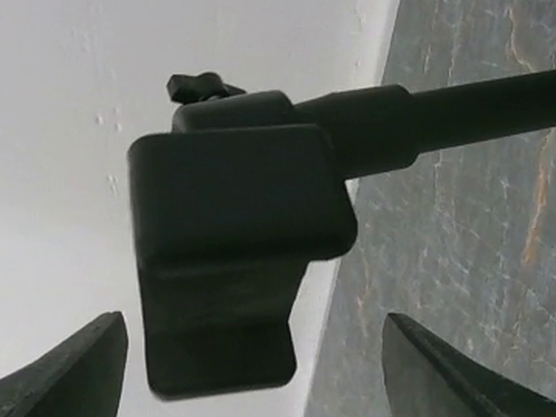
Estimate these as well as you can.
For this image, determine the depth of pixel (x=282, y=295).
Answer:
0.129 metres
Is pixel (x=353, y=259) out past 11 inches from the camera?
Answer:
yes
